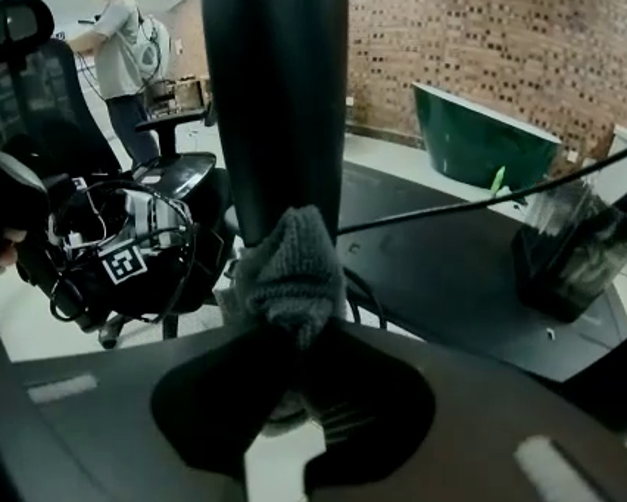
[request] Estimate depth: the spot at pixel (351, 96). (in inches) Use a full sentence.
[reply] From the lens, the spot at pixel (351, 96) is about 83 inches away.
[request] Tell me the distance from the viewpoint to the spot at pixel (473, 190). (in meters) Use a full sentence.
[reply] From the lens, the spot at pixel (473, 190) is about 1.50 meters away.
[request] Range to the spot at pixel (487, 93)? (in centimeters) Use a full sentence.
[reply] In camera coordinates, the spot at pixel (487, 93) has a depth of 138 centimeters.
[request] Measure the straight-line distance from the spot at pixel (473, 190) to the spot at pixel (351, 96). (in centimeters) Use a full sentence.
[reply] The real-world distance between the spot at pixel (473, 190) and the spot at pixel (351, 96) is approximately 164 centimeters.
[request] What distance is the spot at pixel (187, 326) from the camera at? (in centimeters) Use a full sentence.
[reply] The depth of the spot at pixel (187, 326) is 80 centimeters.
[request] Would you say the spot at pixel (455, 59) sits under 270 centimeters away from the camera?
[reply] yes
